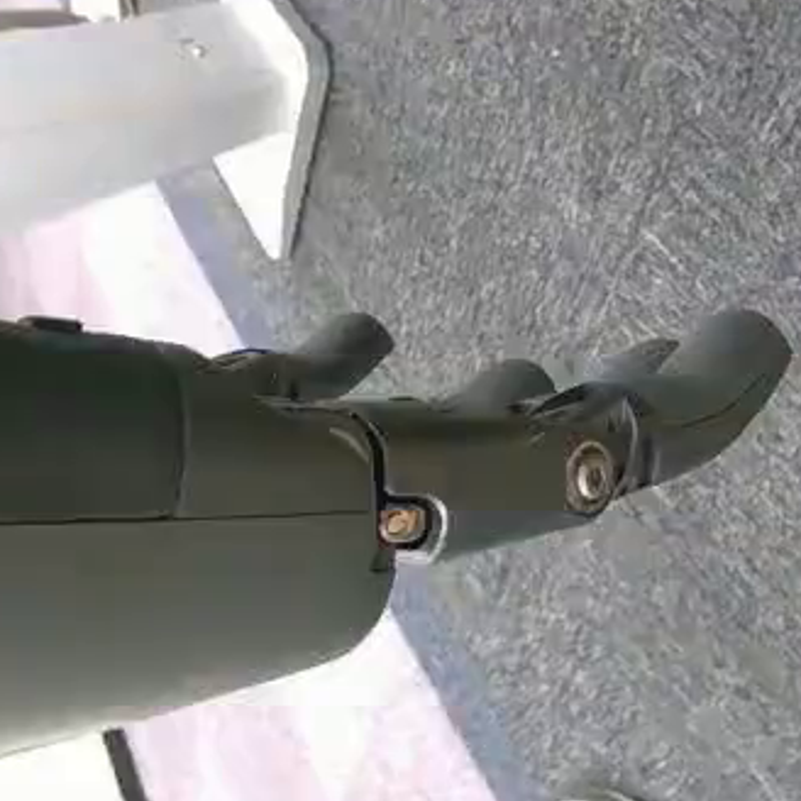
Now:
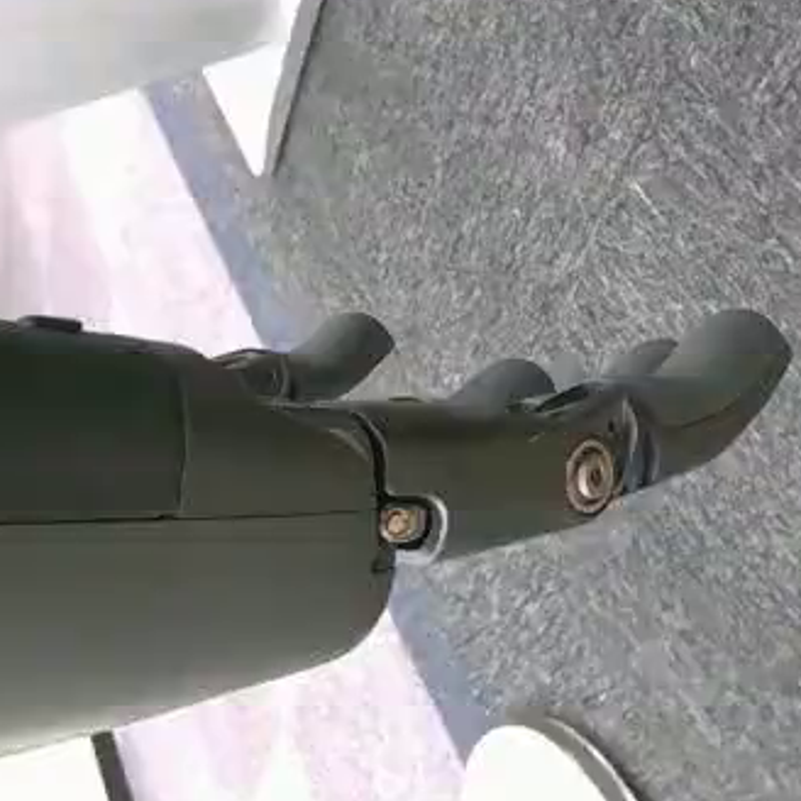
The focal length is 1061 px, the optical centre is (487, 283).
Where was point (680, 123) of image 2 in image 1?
[690, 170]
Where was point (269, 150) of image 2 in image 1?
[285, 234]
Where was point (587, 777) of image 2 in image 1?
out of view
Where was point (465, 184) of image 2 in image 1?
[481, 250]
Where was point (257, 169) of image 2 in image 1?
[274, 253]
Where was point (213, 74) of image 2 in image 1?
[225, 163]
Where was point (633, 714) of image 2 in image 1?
[694, 780]
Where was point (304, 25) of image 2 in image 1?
[311, 110]
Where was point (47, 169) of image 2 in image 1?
[68, 269]
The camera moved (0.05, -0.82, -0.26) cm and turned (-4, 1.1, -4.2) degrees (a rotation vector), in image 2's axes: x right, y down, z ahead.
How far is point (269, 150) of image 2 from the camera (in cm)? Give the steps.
Match in image 1: (285, 234)
Lens distortion: small
Without the rotation = (285, 234) rotated by (4, -1.1, 4.2) degrees = (269, 144)
Shift in y = 144 - 150 = -6 px, too small to triangulate
Depth by eye ≈ 122.5 cm
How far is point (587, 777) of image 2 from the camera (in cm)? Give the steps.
Match in image 1: out of view, so can't triangulate
Depth by eye ≈ 81.7 cm
